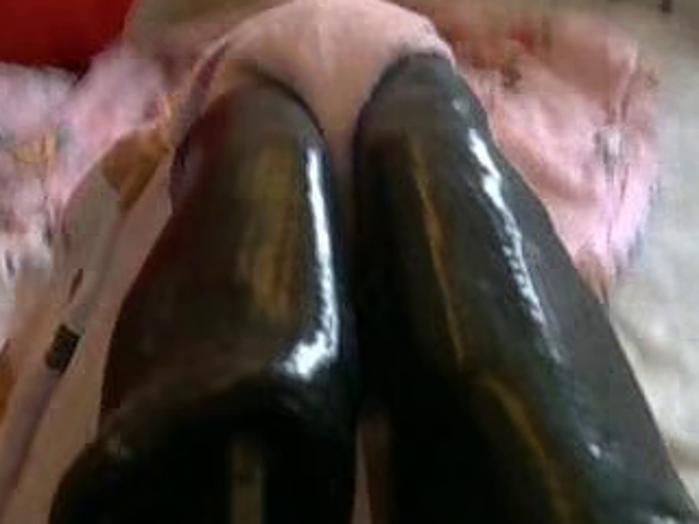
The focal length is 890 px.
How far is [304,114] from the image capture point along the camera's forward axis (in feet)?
0.25

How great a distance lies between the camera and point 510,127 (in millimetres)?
1041

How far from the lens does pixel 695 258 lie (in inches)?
35.95

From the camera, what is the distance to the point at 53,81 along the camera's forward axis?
0.85m

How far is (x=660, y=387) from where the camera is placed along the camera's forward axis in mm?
743

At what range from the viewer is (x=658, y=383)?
74.7cm
